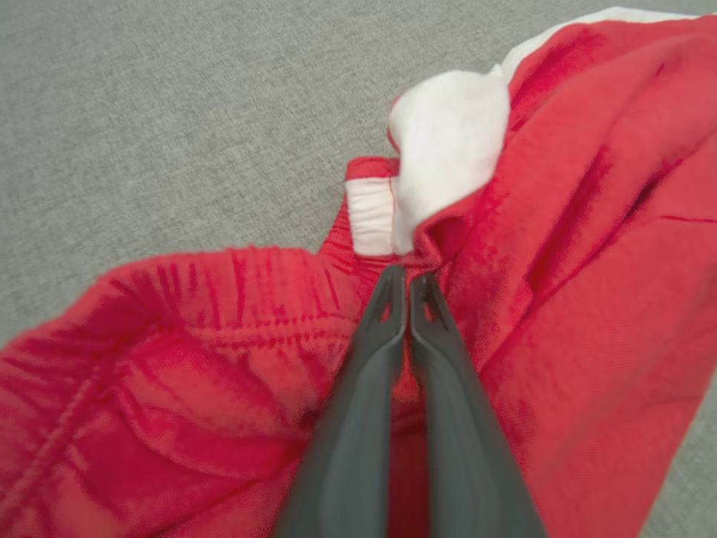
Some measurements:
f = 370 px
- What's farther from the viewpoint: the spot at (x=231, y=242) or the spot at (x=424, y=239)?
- the spot at (x=231, y=242)
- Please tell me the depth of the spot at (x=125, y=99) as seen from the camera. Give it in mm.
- 137 millimetres
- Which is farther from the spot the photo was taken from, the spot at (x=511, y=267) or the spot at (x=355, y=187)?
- the spot at (x=355, y=187)
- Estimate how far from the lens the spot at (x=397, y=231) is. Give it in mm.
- 98 millimetres
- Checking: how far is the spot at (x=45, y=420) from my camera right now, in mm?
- 91 millimetres
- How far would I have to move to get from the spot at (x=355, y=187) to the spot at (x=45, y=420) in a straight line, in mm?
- 97 millimetres
